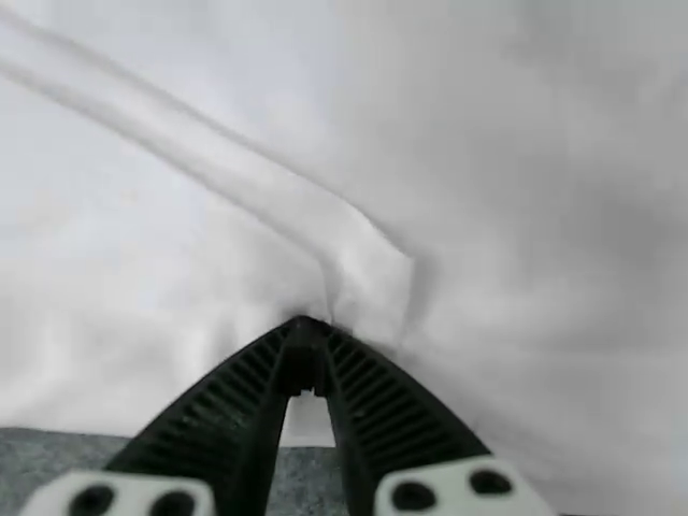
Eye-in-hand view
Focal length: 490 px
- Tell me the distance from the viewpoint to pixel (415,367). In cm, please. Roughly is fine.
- 13 cm
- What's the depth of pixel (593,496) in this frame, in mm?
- 140 mm
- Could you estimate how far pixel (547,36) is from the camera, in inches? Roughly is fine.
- 4 in
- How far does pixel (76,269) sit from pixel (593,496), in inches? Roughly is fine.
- 6 in
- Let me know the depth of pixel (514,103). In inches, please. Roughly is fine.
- 4 in
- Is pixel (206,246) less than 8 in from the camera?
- yep
